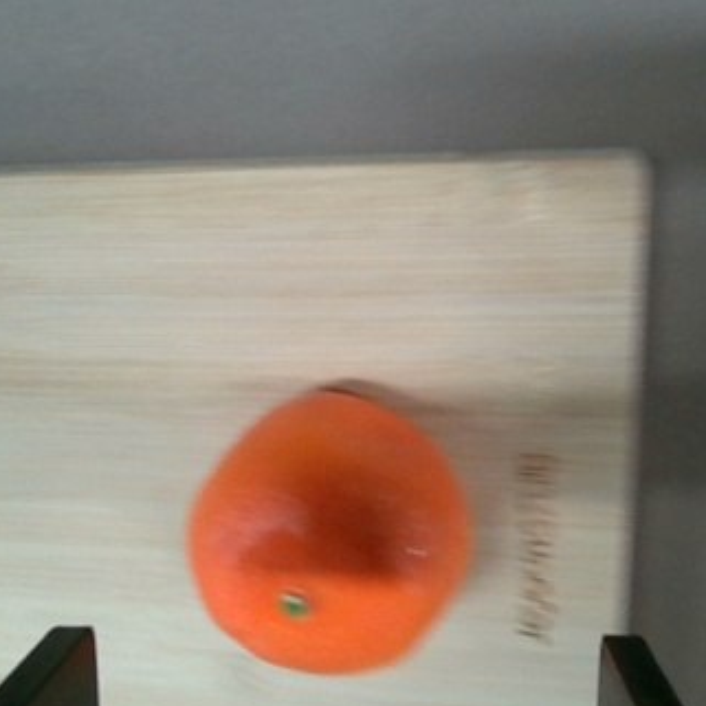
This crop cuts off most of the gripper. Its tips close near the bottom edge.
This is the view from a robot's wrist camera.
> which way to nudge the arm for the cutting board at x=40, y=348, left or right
Left.
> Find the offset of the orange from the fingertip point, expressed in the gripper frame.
Left 7 mm, then up 20 mm, then forward 43 mm.
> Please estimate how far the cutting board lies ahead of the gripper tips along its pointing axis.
101 mm.
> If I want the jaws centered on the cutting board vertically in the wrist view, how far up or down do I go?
Up 57 mm.
